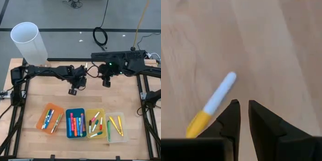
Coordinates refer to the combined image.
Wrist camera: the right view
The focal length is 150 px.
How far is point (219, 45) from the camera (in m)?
0.167
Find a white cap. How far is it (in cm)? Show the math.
Pixel: (212, 102)
Endpoints: (206, 112), (234, 72)
Size in the image = √((234 − 206)² + (112 − 72)²) = 49 px
Actual size ≈ 5.4 cm
Distance = focal length × actual size ÷ size in the image = 150 × 5.4 ÷ 49 = 16.5 cm
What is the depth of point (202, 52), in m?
0.171
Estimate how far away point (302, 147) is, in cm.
4.0
